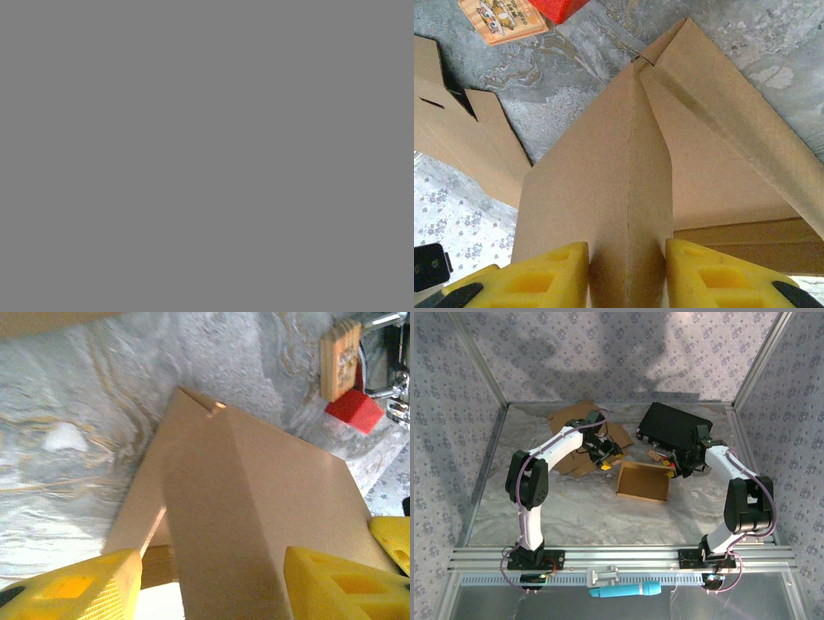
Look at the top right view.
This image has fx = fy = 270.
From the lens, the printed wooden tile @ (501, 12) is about 14.6 centimetres away.
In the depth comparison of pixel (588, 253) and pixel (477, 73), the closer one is pixel (588, 253).
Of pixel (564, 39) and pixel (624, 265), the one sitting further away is pixel (564, 39).
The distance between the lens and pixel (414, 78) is 25.8 centimetres.
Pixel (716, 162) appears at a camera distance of 16.1 centimetres.
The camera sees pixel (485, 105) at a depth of 25.9 centimetres.
